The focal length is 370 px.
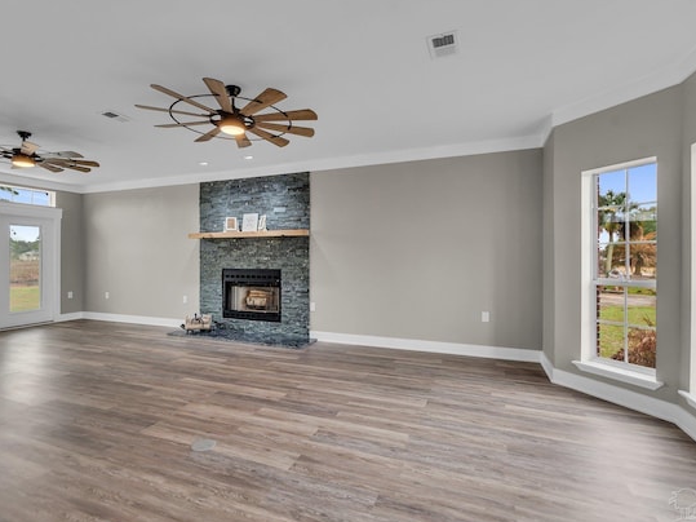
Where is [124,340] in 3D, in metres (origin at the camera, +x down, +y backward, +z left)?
(1.20, -5.45, 3.40)

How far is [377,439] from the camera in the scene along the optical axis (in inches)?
103

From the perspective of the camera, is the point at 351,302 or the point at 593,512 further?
the point at 351,302

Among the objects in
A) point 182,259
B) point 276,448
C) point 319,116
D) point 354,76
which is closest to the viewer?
point 276,448

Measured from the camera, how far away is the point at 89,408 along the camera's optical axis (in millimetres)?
2994

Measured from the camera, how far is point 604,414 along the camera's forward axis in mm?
3146

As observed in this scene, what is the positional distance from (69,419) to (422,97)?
3.99m

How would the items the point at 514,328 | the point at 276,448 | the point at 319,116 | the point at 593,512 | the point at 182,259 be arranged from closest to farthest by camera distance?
the point at 593,512 < the point at 276,448 < the point at 319,116 < the point at 514,328 < the point at 182,259

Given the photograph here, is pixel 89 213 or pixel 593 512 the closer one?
pixel 593 512

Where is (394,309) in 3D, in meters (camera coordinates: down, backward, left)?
(0.67, -5.21, -0.63)

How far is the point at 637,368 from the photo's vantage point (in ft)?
11.1

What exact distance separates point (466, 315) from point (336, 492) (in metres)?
3.32

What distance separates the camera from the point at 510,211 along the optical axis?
186 inches

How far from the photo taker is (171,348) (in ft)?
16.6

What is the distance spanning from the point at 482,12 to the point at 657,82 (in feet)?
6.09

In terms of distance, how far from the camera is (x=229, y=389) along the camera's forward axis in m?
3.54

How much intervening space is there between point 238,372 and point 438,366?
2288mm

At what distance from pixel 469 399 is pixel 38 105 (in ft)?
15.8

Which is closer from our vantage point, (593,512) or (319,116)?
(593,512)

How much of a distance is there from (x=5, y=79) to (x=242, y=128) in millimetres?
1904

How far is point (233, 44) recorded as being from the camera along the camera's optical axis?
7.97 ft

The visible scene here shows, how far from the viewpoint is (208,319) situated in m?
6.08

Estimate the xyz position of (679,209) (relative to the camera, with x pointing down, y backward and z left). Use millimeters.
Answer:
(-388, -2950, -2502)
